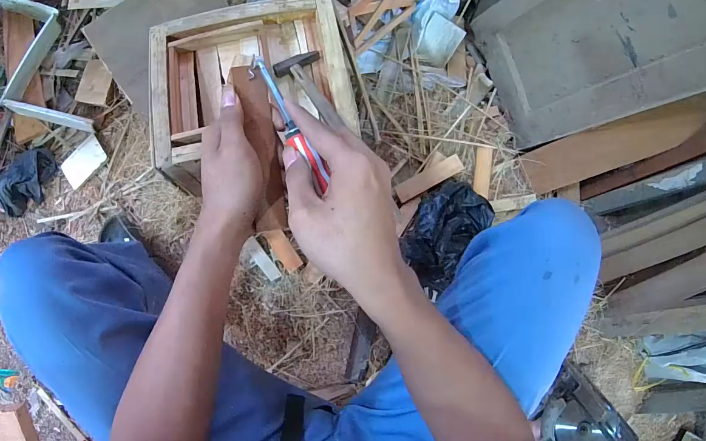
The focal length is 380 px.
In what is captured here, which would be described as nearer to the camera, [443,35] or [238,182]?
[238,182]

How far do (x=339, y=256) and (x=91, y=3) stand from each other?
0.764 meters

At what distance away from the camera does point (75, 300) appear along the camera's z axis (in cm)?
24.9

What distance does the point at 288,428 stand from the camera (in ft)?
1.318

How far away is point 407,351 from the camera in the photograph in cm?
27.0

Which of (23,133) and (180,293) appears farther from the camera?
(23,133)

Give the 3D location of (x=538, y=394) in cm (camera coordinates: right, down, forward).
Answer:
(20.9, 17.9, 33.7)

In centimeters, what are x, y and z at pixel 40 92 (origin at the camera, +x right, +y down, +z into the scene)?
(-78.7, -36.4, 68.0)

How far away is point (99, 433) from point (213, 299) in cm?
19.7

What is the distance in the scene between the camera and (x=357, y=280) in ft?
0.844

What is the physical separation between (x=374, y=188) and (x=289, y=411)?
320 mm

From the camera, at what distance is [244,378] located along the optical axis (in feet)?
1.393

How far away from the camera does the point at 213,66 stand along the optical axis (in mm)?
516

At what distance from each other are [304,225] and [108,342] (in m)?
0.212

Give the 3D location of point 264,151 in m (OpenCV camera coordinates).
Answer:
(-0.075, -0.061, 0.315)

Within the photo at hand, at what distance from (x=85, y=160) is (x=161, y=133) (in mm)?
443

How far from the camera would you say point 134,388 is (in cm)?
24.7

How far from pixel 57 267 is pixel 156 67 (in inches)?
13.84

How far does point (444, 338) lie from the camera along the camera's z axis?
0.277 meters

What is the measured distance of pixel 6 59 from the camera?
0.617 metres
